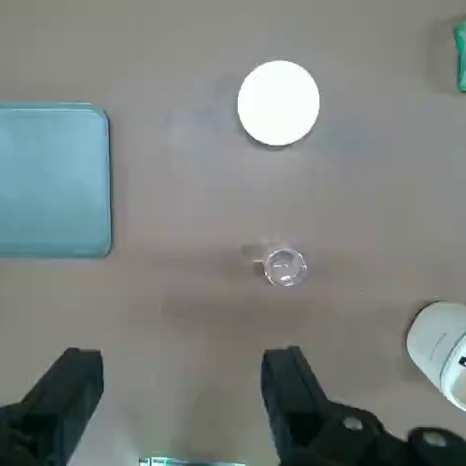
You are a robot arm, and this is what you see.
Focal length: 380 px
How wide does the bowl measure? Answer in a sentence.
The span of the bowl from edge to edge is 12.0 cm.
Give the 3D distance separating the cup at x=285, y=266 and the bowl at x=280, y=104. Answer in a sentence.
In the real scene, the cup and the bowl are separated by 25.8 cm, point to point.
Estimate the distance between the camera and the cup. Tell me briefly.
The camera is separated from the cup by 63.0 cm.
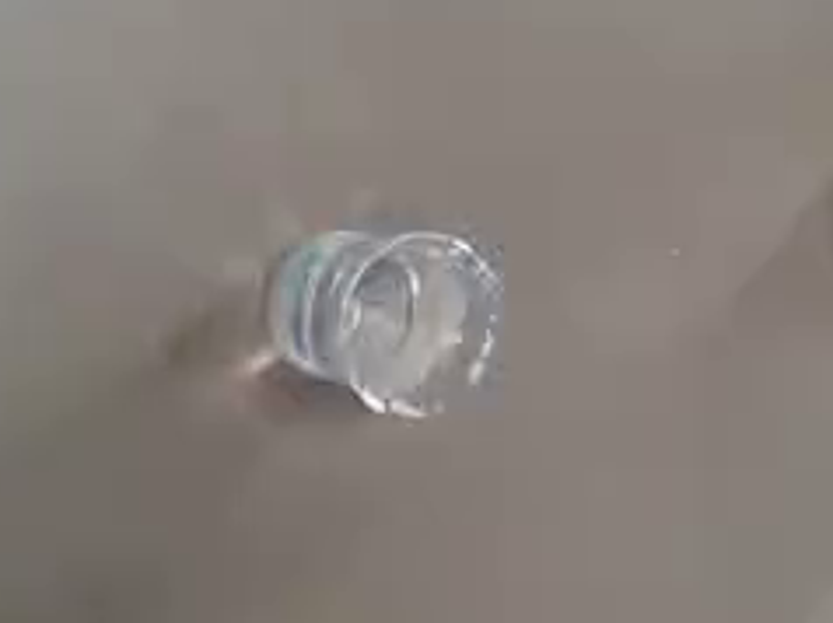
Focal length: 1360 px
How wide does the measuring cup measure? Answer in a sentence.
The span of the measuring cup from edge to edge is 6.3 cm.
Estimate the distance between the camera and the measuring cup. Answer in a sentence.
The camera is separated from the measuring cup by 50.2 cm.
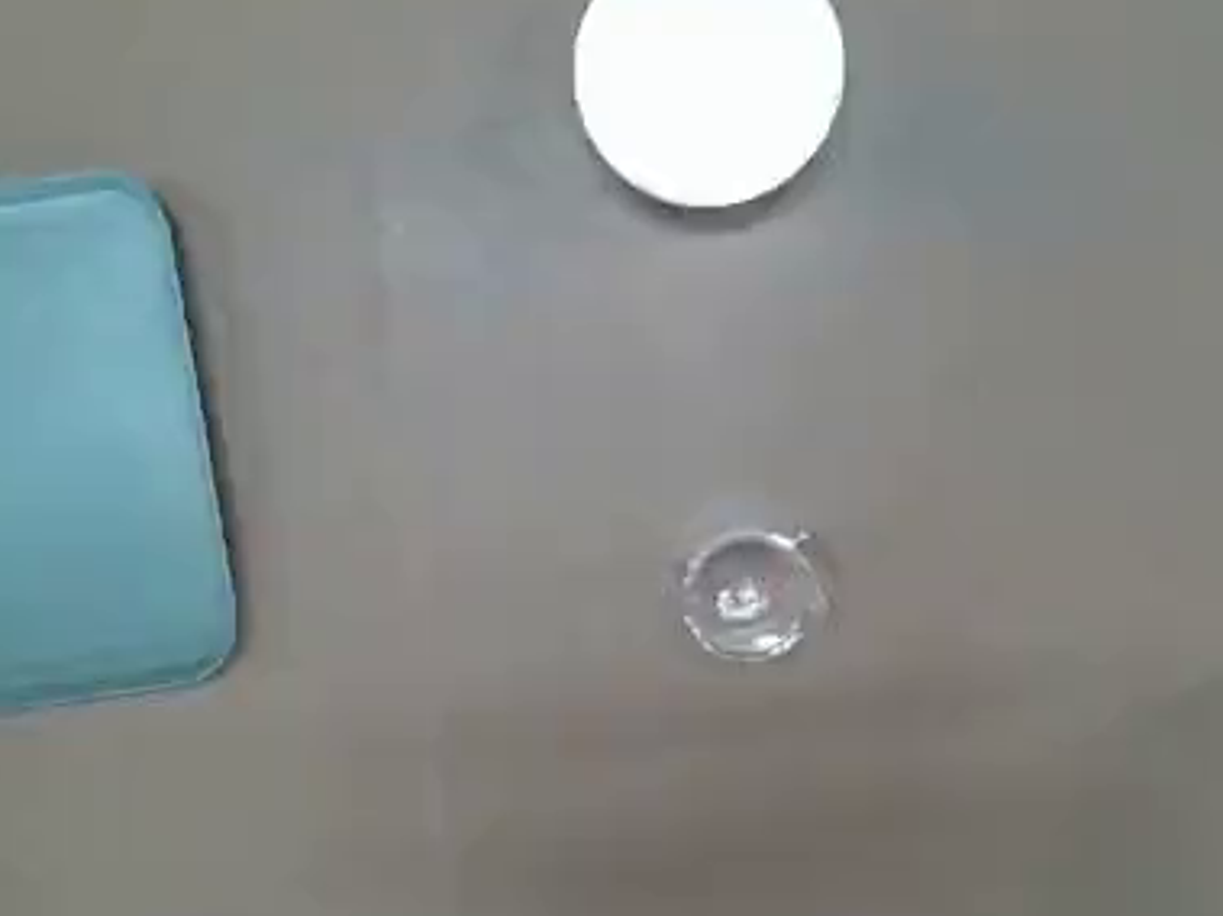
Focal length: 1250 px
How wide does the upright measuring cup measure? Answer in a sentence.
The span of the upright measuring cup from edge to edge is 7.2 cm.
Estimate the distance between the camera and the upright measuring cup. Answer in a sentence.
The camera is separated from the upright measuring cup by 62.4 cm.
